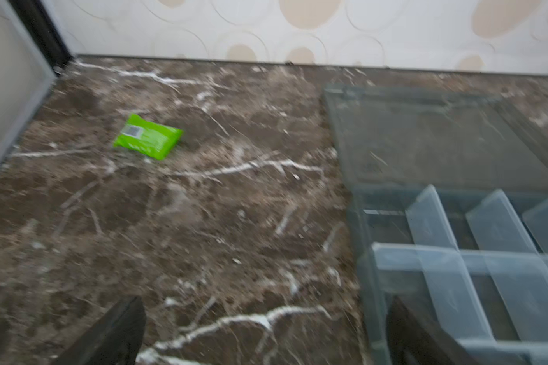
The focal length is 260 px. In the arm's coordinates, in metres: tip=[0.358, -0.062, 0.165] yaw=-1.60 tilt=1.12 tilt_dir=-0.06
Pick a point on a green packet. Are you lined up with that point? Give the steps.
Green packet: at (146, 137)
Where the gripper would land, going straight down: (249, 349)
Gap right in the picture ~ -0.133 m
Gap up in the picture ~ 0.204 m
Picture right, in the arm's axes = (cos(yaw), sin(yaw)) = (cos(-1.60), sin(-1.60)) = (-0.029, -1.000)
Picture up, in the arm's axes = (-sin(yaw), cos(yaw)) = (1.000, -0.029)
Move = gap right * picture right + gap up * picture up = -0.133 * (-0.029, -1.000) + 0.204 * (1.000, -0.029) = (0.208, 0.127) m
Target = tip + move = (0.358, -0.062) + (0.208, 0.127) = (0.566, 0.065) m
Distance to move = sqrt(0.208**2 + 0.127**2) = 0.244 m
Lined up (within 0.02 m)? 0.244 >= 0.02, so no
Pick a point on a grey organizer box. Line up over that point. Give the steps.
Grey organizer box: at (509, 263)
Where the gripper would land, going straight down: (249, 349)
Gap right in the picture ~ 0.235 m
Gap up in the picture ~ 0.056 m
Picture right, in the arm's axes = (cos(yaw), sin(yaw)) = (cos(-1.60), sin(-1.60)) = (-0.029, -1.000)
Picture up, in the arm's axes = (-sin(yaw), cos(yaw)) = (1.000, -0.029)
Move = gap right * picture right + gap up * picture up = 0.235 * (-0.029, -1.000) + 0.056 * (1.000, -0.029) = (0.049, -0.237) m
Target = tip + move = (0.358, -0.062) + (0.049, -0.237) = (0.407, -0.299) m
Distance to move = sqrt(0.049**2 + (-0.237)**2) = 0.242 m
Lined up before moving (within 0.02 m)? 0.242 >= 0.02, so no
